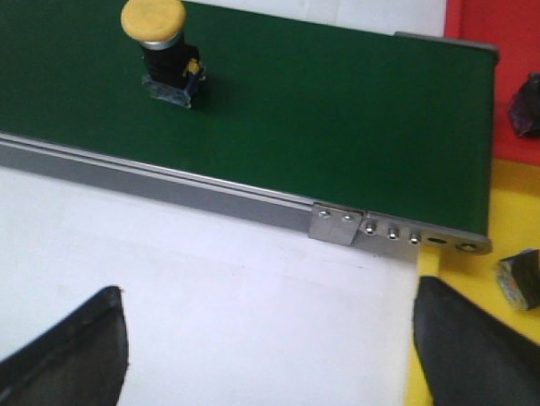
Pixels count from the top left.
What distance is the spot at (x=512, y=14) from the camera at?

Approximately 438 millimetres

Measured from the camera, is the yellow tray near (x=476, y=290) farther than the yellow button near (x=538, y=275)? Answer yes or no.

Yes

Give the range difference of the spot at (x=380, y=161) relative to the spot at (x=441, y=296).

Approximately 205 millimetres

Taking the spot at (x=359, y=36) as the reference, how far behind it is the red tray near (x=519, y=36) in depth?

Approximately 80 millimetres

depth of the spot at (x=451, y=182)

Approximately 298 millimetres

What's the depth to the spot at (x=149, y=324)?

Approximately 336 millimetres

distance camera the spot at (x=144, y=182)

Approximately 375 millimetres

